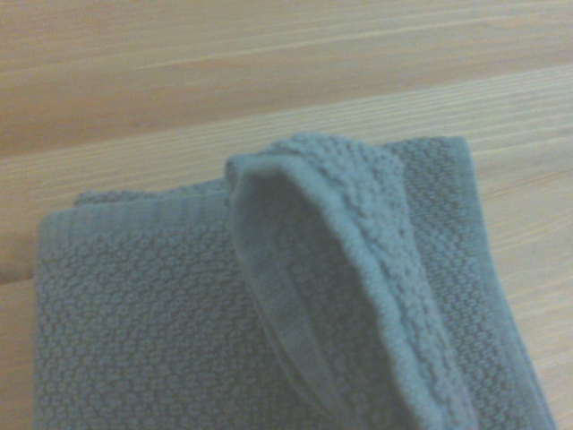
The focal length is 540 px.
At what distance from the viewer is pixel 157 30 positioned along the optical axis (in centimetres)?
28.2

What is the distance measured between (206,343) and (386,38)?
191 mm

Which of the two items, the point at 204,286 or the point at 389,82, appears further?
the point at 389,82

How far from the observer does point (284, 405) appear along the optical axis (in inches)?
8.52

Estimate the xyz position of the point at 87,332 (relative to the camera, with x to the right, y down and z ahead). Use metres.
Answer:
(-0.078, 0.044, 0.216)

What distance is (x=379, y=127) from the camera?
28.2cm

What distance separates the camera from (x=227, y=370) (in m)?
0.217

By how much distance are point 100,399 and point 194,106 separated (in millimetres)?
143

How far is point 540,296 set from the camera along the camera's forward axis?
0.262m

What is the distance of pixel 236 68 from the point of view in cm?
28.1

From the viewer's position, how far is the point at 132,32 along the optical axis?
0.279 meters

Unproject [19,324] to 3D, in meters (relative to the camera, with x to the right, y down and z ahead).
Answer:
(-0.111, 0.044, 0.230)

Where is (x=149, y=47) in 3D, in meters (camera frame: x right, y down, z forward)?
(-0.068, -0.089, 0.278)

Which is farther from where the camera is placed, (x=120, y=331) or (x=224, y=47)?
(x=224, y=47)

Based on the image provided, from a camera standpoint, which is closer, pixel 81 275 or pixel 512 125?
pixel 81 275

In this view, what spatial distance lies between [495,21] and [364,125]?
0.105 m

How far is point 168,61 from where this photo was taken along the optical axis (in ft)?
0.910

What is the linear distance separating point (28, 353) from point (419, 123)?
0.214 meters

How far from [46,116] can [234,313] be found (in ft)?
0.435

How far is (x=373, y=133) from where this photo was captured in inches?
11.04

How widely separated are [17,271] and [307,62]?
0.174m
